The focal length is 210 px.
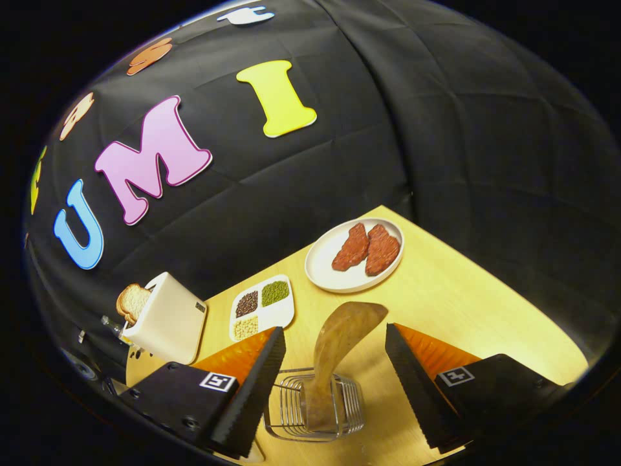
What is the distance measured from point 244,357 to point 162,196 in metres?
0.585

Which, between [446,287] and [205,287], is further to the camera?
[205,287]

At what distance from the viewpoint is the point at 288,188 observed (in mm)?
606

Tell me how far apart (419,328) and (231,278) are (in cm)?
58.0

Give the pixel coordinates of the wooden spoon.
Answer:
(334, 349)

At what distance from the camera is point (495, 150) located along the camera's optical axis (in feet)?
1.247

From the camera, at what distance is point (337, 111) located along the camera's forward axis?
56.4 cm

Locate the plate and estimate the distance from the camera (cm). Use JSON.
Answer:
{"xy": [330, 275], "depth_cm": 38.8}

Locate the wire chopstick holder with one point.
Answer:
(312,414)

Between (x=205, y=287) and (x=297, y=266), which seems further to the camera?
(x=205, y=287)

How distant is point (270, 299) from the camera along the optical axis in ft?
1.309

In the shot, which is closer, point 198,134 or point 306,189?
point 198,134

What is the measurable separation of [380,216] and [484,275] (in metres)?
0.325

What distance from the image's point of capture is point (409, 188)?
0.762 metres

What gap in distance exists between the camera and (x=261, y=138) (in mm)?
528

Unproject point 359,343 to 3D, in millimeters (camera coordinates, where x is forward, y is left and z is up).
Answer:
(249, -66, -179)

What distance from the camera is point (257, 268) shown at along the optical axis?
656 millimetres

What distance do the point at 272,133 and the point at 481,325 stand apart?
67.9 centimetres

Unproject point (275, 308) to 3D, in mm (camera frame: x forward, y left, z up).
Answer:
(368, 69, -162)

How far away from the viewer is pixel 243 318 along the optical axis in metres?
0.384
